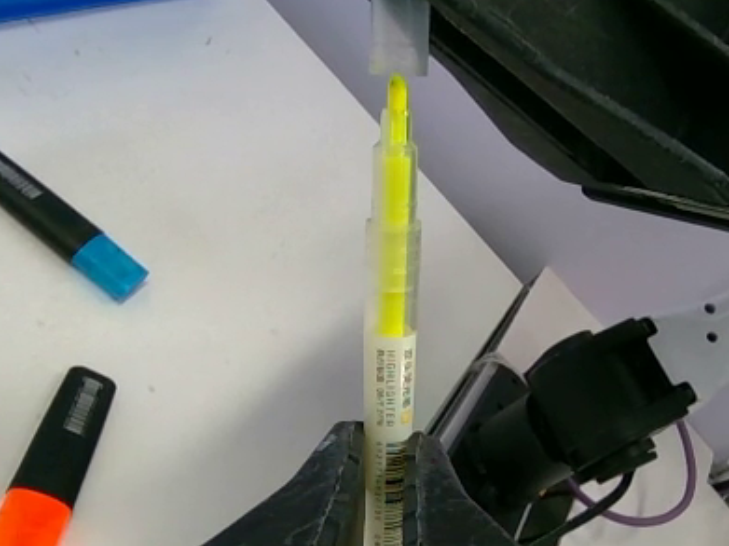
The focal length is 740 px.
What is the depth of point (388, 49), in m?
0.120
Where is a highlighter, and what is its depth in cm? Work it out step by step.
Position in the image: (45, 489)
Edge pixels: (23, 459), (81, 484)
Size in pixels = √((81 − 23)² + (484 − 459)²) = 63 px
Physical size ≈ 2.6 cm
Distance from the camera = focal length × physical size / size in pixels = 740 × 2.6 / 63 = 30.5 cm
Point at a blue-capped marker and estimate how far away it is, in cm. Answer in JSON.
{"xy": [66, 230], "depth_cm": 38.2}
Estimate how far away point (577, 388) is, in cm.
43.7
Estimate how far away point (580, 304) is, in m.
0.757
